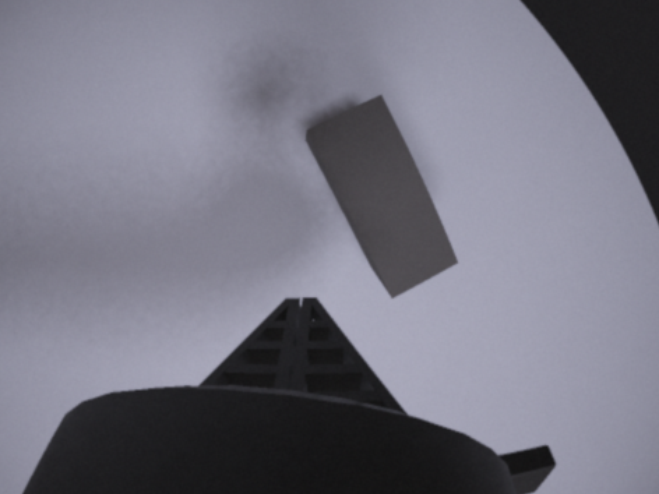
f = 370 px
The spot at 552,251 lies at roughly 27.6 cm from the camera.
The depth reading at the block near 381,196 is 18.8 cm.
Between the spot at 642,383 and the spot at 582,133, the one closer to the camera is the spot at 582,133.
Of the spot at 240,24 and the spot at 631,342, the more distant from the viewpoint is the spot at 631,342.
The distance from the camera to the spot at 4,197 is 23.0 cm.
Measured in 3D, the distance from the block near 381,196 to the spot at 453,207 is 9.8 cm.
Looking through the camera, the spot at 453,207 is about 26.1 cm away.
